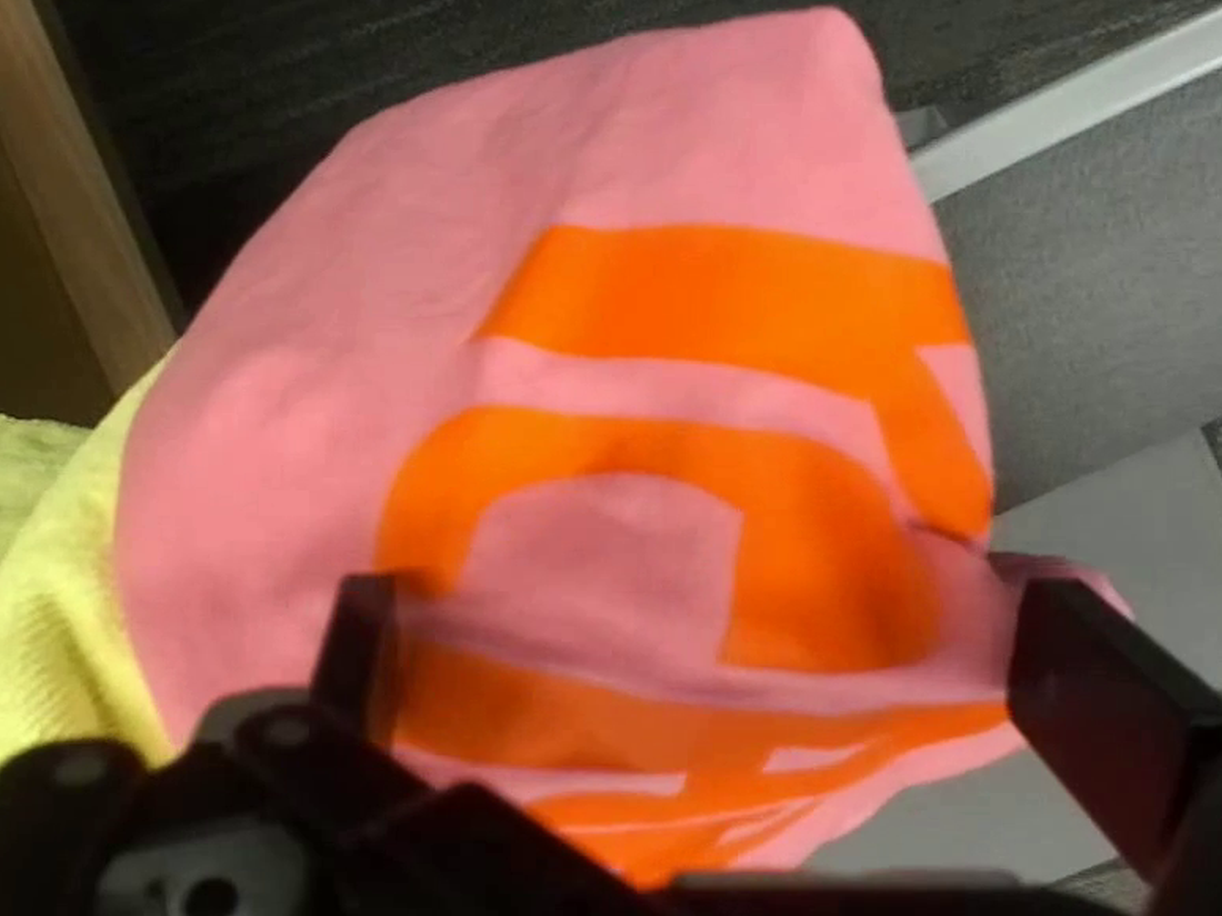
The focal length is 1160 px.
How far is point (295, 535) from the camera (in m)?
0.171
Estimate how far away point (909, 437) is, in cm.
15.0
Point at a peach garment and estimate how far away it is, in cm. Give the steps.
Location: (566, 383)
Edges: (116, 552), (983, 403)
Size in pixels = sqrt((983 - 116)**2 + (552 - 403)**2) = 880 px
True size ~ 12.8 cm
Distance = focal length * true size / size in pixels = 1160 * 12.8 / 880 = 16.9 cm
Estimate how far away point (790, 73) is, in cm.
16.3
